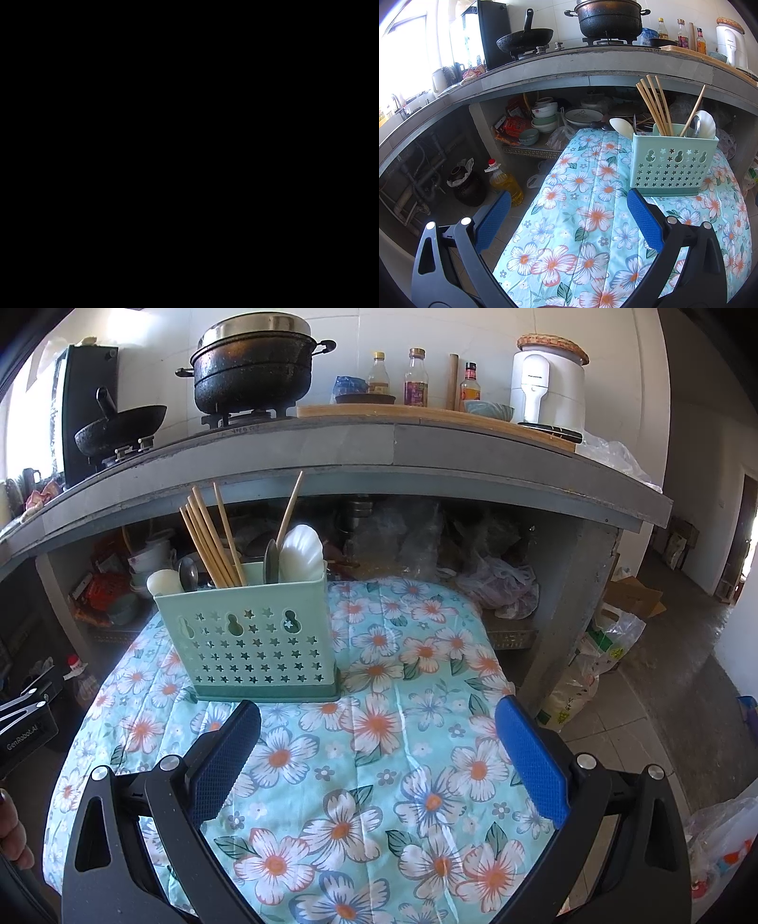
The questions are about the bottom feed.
A straight line from the floral-covered table at pixel column 379, row 782 to the metal spoon at pixel column 188, row 572 would be 31.2 centimetres long.
Seen from the camera, the floral-covered table at pixel column 379, row 782 lies at a depth of 23.4 centimetres.
Point column 281, row 604 sits 24.7 centimetres from the camera.
